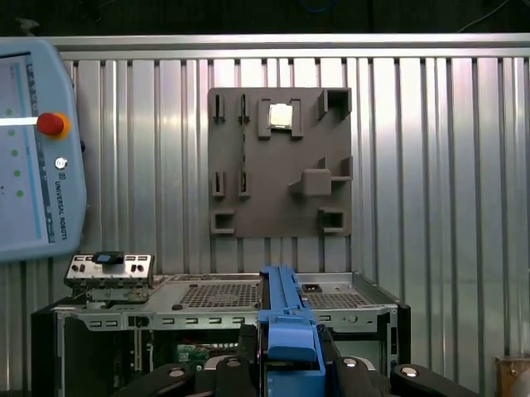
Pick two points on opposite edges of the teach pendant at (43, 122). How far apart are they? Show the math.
Physical size ≈ 29.3 cm
Edge pixels: (43, 40), (43, 256)
Size in pixels = 256 − 40 = 216 px
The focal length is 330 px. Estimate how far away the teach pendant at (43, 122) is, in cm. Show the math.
Distance from the camera = focal length × physical size / size in pixels = 330 × 29.3 / 216 = 44.8 cm
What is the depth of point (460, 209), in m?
0.484
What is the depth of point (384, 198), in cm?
48.3
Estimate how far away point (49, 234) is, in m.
0.440
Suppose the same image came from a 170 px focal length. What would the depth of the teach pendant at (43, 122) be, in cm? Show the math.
Distance from the camera = focal length × physical size / size in pixels = 170 × 29.3 / 216 = 23.1 cm
